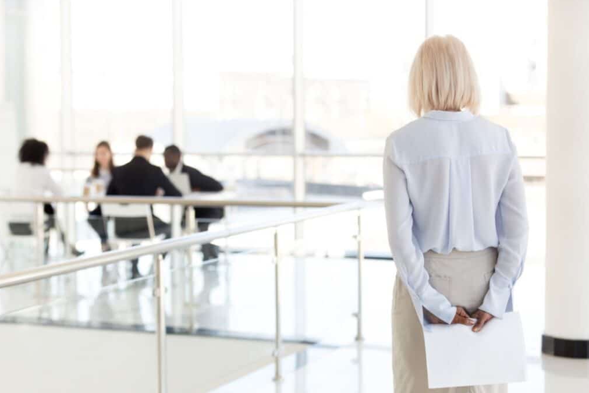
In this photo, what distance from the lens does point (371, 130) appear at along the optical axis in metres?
9.69

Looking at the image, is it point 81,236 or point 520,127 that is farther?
point 520,127

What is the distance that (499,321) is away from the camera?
97.5 inches

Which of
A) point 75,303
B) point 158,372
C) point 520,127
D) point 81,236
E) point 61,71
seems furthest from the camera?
point 61,71

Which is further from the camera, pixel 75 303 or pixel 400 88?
pixel 400 88

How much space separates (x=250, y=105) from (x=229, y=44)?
690 millimetres

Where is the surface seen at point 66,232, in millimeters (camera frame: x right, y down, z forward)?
(-1809, 287, 7476)

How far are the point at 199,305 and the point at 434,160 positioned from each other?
2.48 metres

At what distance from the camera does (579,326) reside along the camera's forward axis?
500 centimetres

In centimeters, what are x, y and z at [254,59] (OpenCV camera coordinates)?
(-43, -146, 1002)

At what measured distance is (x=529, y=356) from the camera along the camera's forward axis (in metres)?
5.14

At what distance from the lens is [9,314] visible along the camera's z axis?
115 inches

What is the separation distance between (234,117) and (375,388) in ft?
19.9

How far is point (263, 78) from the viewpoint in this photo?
10.0m

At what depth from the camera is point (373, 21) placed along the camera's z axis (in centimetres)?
951

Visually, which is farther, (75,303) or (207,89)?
(207,89)

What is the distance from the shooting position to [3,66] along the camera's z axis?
11013mm

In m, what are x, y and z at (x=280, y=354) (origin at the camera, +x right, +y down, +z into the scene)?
(-0.07, 0.79, 4.72)

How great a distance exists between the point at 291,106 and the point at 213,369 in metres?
5.80

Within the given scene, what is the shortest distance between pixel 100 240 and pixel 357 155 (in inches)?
130

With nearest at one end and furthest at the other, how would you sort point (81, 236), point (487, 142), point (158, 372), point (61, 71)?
point (487, 142) < point (158, 372) < point (81, 236) < point (61, 71)

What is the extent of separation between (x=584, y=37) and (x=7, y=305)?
14.1ft

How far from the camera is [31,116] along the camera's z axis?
1118 cm
